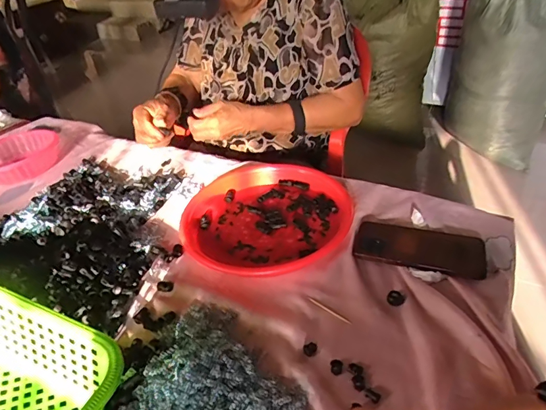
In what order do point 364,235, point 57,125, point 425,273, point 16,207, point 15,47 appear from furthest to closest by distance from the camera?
point 15,47 → point 57,125 → point 16,207 → point 364,235 → point 425,273

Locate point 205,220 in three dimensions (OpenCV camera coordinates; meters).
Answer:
(-0.107, 0.024, 0.643)

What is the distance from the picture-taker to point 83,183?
0.737m

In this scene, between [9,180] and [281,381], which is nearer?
[281,381]

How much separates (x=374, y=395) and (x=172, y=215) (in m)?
0.421

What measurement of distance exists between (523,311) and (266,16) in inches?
37.92

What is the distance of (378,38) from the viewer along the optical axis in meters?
1.552

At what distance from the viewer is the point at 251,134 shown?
0.894 m

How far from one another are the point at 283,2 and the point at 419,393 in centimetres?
70.2

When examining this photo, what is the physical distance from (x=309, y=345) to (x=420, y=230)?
0.770 feet

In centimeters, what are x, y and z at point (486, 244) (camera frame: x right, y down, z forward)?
(29.0, 5.4, 55.1)

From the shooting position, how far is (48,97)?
1.479 m

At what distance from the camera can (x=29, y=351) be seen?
1.415 feet

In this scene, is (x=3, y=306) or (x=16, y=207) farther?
(x=16, y=207)

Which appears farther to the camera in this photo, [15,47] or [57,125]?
[15,47]

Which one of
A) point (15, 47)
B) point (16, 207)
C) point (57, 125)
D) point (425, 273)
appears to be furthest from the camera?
point (15, 47)

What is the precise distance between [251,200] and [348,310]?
0.890 feet

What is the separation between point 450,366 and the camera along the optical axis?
0.414 m

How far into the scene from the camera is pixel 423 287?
0.489 metres

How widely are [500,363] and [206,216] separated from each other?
1.433 ft

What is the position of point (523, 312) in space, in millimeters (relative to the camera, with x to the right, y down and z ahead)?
(650, 279, 1054)

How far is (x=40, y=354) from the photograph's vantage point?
42.7 centimetres

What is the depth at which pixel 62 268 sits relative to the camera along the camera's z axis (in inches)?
20.84
